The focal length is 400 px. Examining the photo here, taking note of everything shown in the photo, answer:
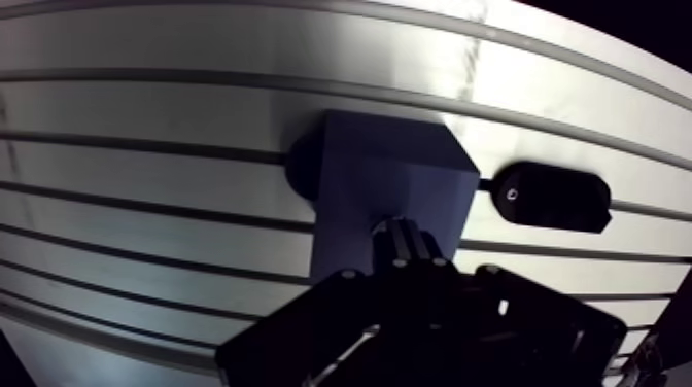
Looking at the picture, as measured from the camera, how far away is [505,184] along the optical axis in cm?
24.5

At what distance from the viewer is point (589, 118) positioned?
0.23m

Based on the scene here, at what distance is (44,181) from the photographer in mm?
262

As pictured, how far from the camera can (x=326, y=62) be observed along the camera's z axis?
219 mm

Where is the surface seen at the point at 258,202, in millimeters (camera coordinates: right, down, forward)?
(-49, 3, 266)

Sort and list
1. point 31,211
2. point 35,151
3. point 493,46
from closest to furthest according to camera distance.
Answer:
point 493,46
point 35,151
point 31,211

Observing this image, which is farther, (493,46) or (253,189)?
(253,189)

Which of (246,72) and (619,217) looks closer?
(246,72)

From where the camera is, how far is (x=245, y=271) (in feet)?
0.99

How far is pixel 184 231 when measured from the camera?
28.1 centimetres

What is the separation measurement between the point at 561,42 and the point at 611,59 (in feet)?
0.14

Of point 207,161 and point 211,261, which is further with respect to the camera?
point 211,261

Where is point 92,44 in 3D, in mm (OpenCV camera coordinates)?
(-157, -101, 211)

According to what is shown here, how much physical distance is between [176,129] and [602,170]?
30.6 centimetres

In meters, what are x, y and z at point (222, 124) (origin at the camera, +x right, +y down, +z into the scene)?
(-0.068, -0.046, 0.239)

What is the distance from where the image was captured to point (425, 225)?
0.19 m

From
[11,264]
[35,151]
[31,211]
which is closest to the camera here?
[35,151]

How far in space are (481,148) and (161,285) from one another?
27.3 centimetres

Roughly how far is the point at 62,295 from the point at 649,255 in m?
0.59

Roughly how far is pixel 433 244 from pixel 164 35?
19.3cm

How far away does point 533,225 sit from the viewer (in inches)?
9.57

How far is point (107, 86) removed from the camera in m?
0.23

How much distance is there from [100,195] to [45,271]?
0.14 meters
